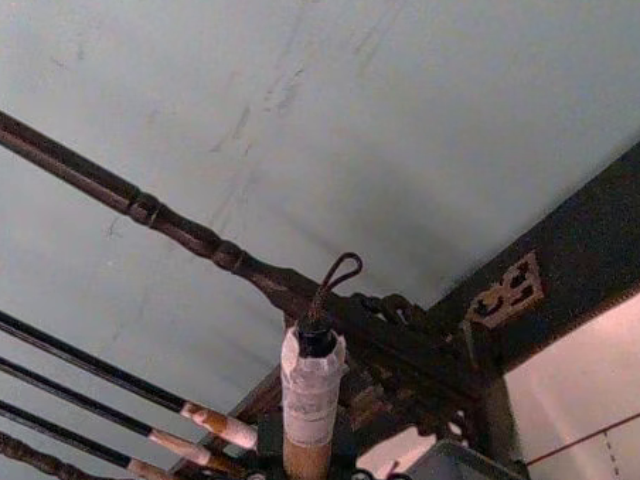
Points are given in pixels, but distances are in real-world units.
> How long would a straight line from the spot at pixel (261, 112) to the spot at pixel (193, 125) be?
4.3 centimetres
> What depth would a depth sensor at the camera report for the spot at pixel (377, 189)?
35.1 centimetres
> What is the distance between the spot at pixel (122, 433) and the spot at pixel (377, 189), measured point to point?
42.6 centimetres
